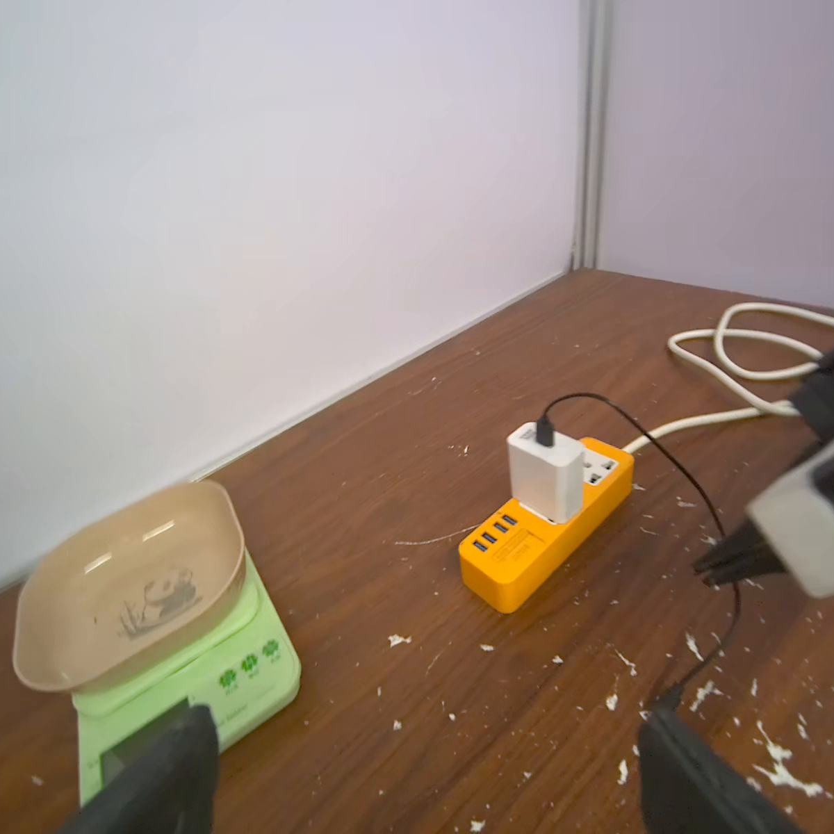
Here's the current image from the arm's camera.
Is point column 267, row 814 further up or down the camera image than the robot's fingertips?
In the camera image, point column 267, row 814 appears further down.
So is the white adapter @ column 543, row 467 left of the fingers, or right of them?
I'd say right.
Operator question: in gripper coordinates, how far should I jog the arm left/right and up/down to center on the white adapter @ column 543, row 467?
Shift 8.2 cm right and 6.3 cm down.
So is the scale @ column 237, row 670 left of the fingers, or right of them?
I'd say left.
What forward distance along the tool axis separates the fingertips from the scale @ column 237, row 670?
The scale @ column 237, row 670: 14.7 cm.
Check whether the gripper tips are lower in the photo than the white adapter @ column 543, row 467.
Yes.
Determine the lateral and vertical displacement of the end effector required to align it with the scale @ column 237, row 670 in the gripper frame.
It's 11.8 cm left and 16.3 cm down in the gripper's frame.
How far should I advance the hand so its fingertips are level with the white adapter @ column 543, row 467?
21.6 cm forward.
